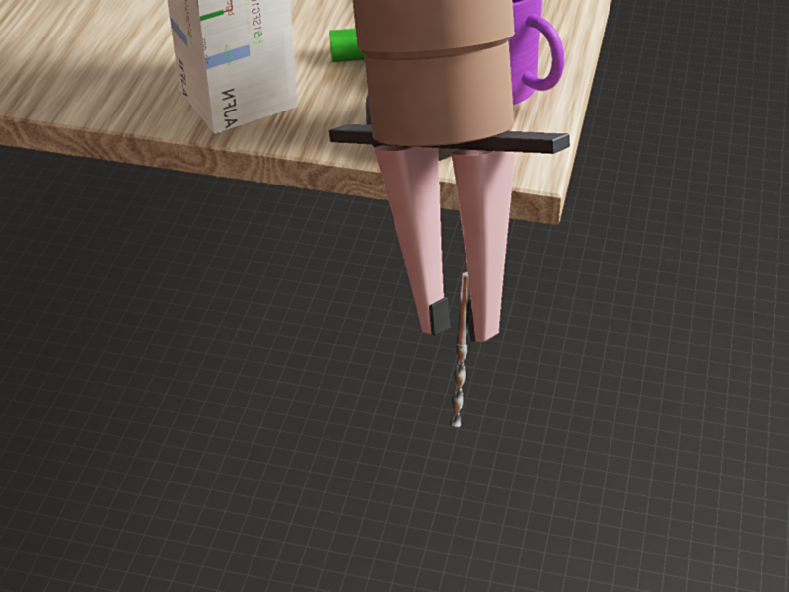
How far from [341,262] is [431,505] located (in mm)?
491

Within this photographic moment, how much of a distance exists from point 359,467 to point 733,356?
0.570m

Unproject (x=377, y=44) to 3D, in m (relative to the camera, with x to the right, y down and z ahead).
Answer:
(-0.007, -0.103, 0.555)

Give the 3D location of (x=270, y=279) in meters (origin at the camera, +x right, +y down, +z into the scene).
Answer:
(-0.190, -0.025, 2.076)

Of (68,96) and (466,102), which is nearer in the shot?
(466,102)

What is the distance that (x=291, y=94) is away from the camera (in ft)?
3.535

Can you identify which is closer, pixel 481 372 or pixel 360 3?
pixel 360 3

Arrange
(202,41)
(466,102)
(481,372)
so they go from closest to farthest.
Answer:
(466,102) → (202,41) → (481,372)

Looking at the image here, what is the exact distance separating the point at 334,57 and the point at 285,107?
0.072 metres

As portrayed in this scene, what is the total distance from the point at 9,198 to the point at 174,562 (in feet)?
2.651

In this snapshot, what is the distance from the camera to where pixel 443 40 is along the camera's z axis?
1.787ft

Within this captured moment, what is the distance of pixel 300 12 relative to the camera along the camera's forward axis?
3.918 ft

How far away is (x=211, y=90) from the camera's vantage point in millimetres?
1035

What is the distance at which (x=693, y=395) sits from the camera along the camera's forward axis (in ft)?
6.214

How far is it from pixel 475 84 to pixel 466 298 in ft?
0.332

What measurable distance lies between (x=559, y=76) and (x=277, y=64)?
0.218m

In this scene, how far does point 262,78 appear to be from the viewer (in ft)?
3.456

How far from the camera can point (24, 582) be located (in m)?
1.675

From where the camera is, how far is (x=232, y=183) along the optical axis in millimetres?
2251

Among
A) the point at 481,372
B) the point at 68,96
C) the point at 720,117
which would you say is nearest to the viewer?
the point at 68,96

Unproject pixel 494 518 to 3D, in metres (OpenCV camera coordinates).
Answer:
(0.129, 0.286, 1.741)

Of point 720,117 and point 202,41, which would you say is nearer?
point 202,41

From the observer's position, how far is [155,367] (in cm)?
194.2
